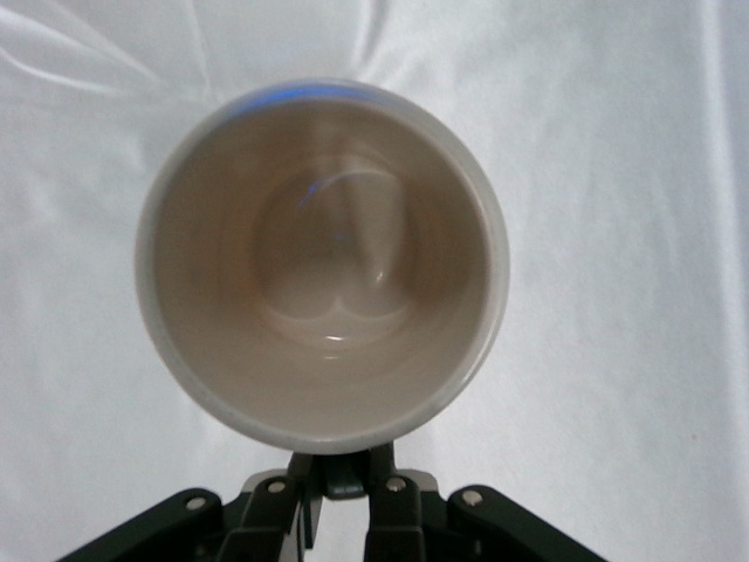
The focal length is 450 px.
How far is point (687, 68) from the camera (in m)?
0.27
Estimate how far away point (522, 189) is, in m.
0.28
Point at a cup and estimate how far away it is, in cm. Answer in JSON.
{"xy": [323, 252], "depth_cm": 20.2}
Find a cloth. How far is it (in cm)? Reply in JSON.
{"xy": [599, 111], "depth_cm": 27.5}
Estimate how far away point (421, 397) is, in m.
0.12
